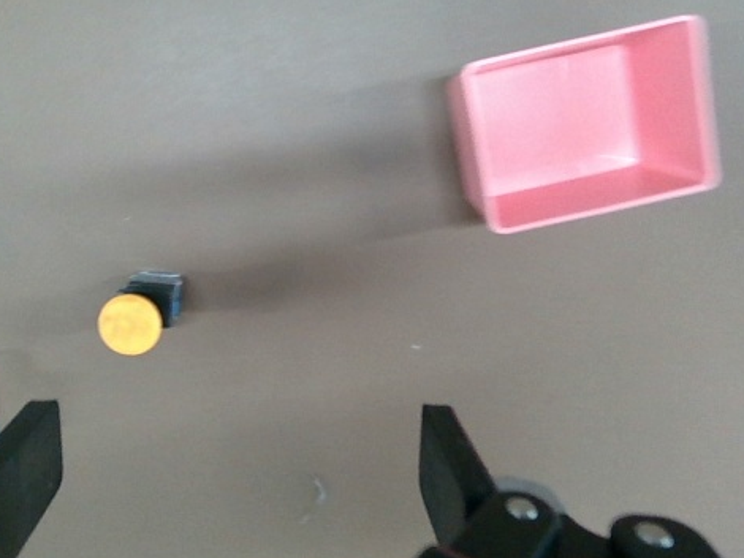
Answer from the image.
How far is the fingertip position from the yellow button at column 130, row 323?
232mm in a straight line.

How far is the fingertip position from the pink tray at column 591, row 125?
379mm in a straight line.

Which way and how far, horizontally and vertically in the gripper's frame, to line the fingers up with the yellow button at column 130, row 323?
Go 84mm to the left and 42mm down.

